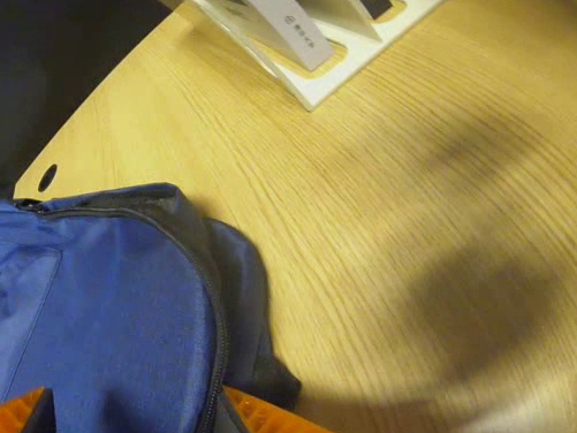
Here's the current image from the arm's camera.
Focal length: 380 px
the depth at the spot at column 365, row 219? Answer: I'd say 23.6cm.
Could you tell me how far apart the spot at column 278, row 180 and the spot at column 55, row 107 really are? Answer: Straight line: 53.9cm.
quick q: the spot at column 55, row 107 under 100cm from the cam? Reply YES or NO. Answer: YES
